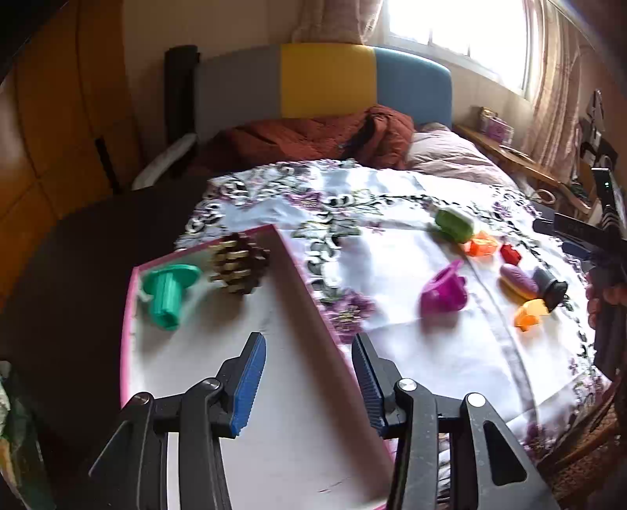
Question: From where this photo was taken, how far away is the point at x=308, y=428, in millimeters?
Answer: 159

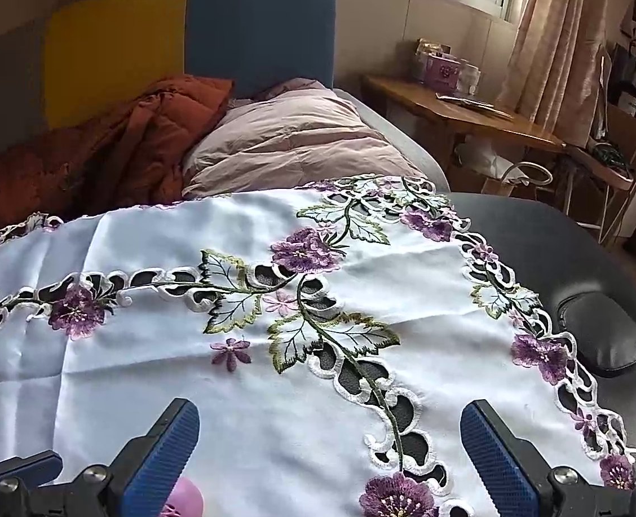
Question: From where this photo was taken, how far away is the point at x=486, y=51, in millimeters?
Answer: 1131

